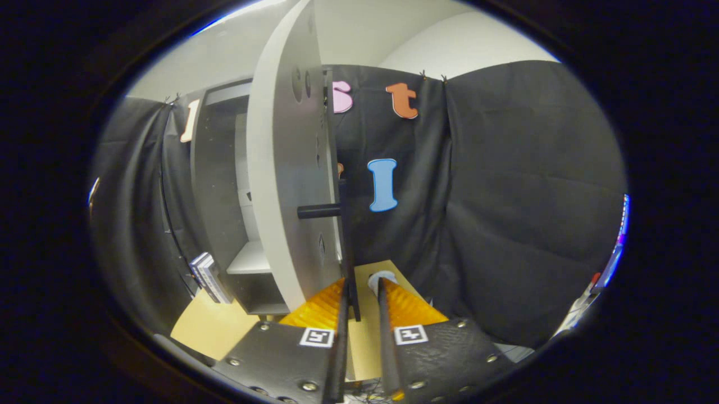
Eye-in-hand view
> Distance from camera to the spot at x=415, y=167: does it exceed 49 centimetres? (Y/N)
Y
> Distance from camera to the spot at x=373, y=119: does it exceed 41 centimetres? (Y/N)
Y
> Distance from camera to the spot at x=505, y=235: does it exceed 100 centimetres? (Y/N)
N
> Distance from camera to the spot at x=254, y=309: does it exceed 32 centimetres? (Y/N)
Y
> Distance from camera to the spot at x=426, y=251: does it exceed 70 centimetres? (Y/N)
Y
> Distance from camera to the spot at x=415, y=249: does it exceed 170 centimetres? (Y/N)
N
